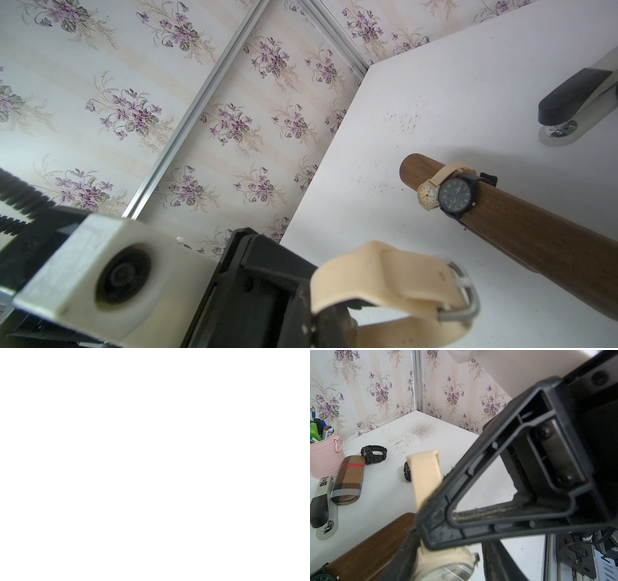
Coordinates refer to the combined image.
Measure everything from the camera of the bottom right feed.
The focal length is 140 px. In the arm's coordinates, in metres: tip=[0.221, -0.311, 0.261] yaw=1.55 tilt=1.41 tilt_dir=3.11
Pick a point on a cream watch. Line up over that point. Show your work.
Cream watch: at (425, 479)
Going straight down, the gripper lands at: (452, 532)
Error right in the picture ≈ -0.016 m
Error up in the picture ≈ 0.002 m
Picture right, in the arm's axes = (cos(yaw), sin(yaw)) = (cos(1.55), sin(1.55)) = (0.021, 1.000)
Picture up, in the arm's axes = (-sin(yaw), cos(yaw)) = (-1.000, 0.021)
Move = error right * picture right + error up * picture up = -0.016 * (0.021, 1.000) + 0.002 * (-1.000, 0.021) = (-0.002, -0.016) m
Target = tip + move = (0.221, -0.311) + (-0.002, -0.016) = (0.219, -0.327) m
Length of the move = sqrt((-0.002)^2 + (-0.016)^2) = 0.016 m
Lined up already (within 0.02 m)? 0.016 < 0.02, so yes
